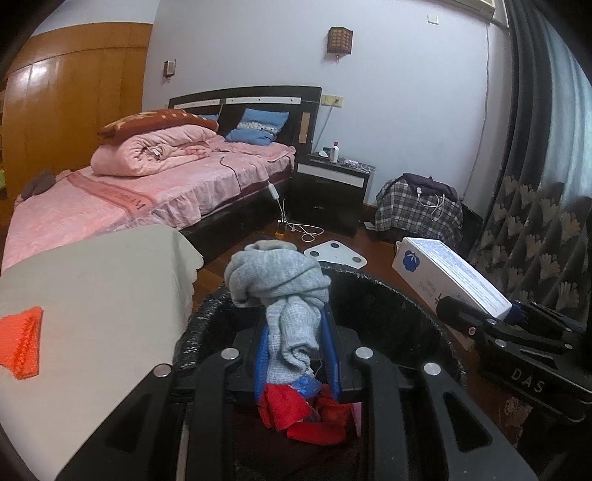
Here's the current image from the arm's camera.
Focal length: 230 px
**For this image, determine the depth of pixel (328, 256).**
Looks like 50.8 in.

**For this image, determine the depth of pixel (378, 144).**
Looks like 58.4 in.

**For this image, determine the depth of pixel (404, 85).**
Looks like 46.5 in.

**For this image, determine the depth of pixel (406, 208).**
Looks like 52.9 in.

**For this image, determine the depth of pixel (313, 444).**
Looks like 8.8 in.

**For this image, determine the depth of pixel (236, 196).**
Looks like 47.0 in.

